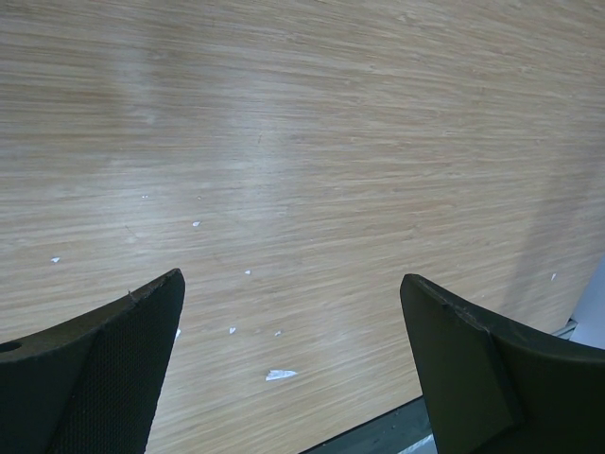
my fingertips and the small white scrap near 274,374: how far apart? Approximately 232 mm.
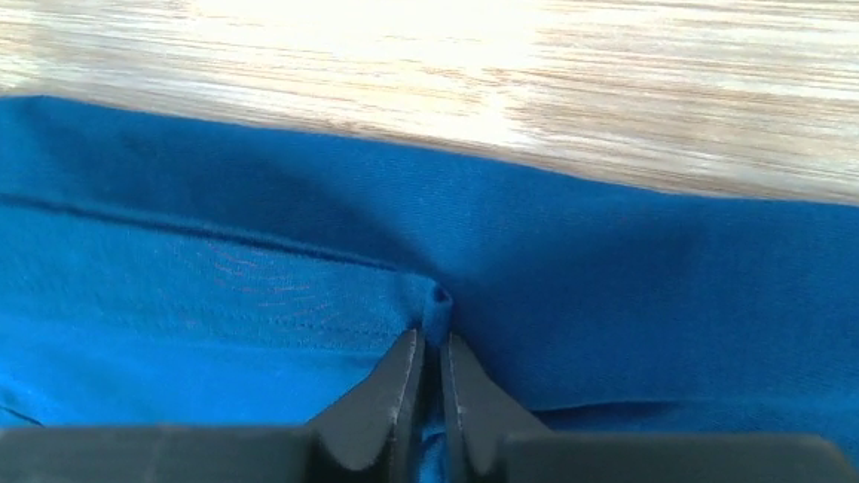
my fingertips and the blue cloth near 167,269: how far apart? Approximately 97 mm.
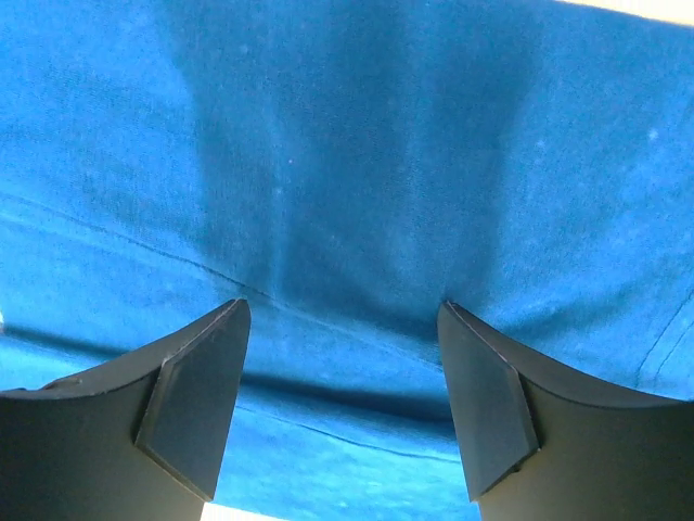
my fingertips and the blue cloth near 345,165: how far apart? Approximately 50 mm.
